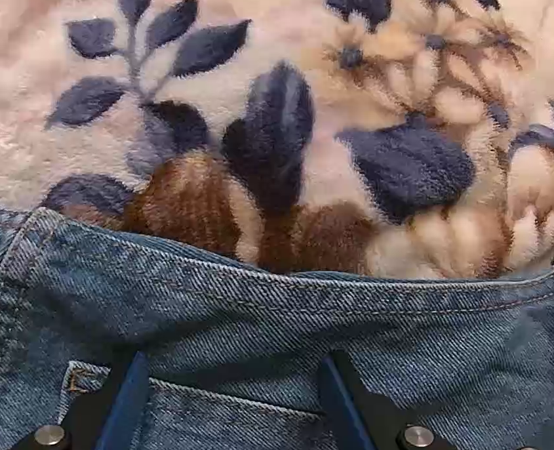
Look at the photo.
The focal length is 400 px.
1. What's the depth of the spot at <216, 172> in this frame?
12.4 cm
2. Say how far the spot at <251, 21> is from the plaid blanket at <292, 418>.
no plaid blanket in view
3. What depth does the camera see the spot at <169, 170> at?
12.2 cm
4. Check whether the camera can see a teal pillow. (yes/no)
no
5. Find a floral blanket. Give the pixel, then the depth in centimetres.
<228, 37>, 13.2 cm
